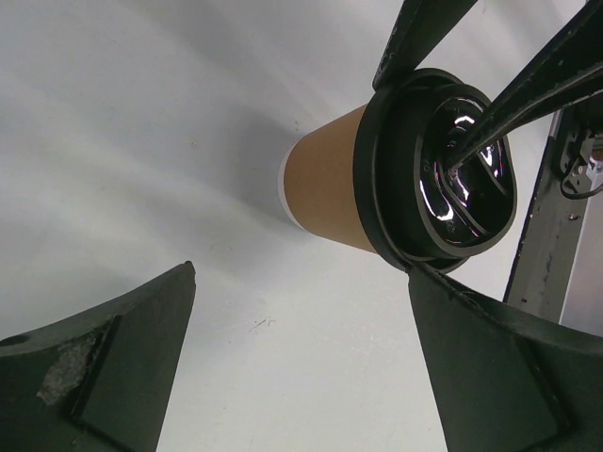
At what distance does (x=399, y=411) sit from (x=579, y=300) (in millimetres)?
337

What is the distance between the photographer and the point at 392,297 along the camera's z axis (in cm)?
27.8

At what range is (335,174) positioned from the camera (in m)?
0.158

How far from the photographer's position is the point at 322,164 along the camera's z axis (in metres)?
0.170

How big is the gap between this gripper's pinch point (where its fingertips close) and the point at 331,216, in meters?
0.036

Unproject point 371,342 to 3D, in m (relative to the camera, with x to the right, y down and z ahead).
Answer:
(0.049, 0.082, 0.267)

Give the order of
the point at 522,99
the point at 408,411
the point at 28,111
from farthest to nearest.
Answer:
1. the point at 408,411
2. the point at 28,111
3. the point at 522,99

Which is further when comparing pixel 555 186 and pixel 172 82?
pixel 555 186

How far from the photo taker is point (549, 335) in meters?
0.076

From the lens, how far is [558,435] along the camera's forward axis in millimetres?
67

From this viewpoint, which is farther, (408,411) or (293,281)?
(408,411)

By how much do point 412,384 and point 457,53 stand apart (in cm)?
28.0

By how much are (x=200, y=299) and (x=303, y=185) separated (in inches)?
3.24

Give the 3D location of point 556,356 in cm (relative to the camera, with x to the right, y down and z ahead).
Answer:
(4.3, 2.2, 6.3)

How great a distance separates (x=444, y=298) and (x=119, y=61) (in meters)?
0.174

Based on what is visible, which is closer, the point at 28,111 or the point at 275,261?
the point at 28,111

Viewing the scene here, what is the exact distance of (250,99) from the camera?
0.209 meters

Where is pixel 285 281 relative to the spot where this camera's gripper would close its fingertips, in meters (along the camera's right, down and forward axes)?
(-0.010, 0.014, 0.076)

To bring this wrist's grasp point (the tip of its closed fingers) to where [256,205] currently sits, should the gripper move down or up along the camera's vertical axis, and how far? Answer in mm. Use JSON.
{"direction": "up", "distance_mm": 31}

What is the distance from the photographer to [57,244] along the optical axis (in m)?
0.160

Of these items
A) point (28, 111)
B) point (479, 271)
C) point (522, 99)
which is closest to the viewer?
point (522, 99)

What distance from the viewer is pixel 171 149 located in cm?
18.5

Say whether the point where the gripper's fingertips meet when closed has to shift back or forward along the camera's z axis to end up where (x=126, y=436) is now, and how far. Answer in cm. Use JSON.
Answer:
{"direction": "back", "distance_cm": 5.6}

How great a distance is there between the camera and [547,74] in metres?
0.106

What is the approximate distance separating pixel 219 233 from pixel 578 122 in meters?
0.446

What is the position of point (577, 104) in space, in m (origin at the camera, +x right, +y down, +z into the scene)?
(0.314, -0.144, 0.420)

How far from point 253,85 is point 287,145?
0.039 meters
